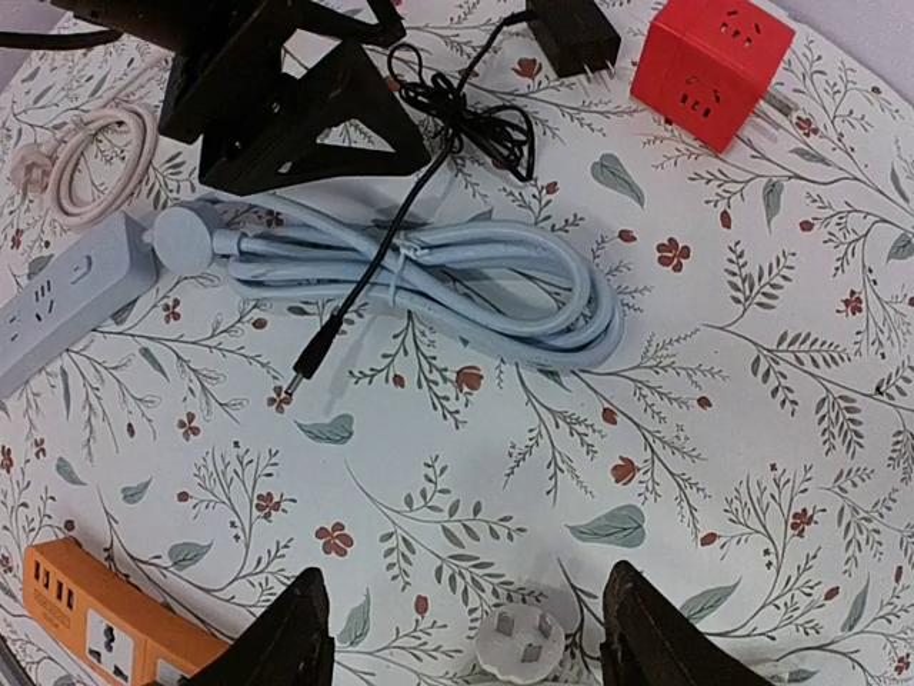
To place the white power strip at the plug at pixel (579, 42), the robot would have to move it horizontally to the right in the image.
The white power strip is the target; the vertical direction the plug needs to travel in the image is down.
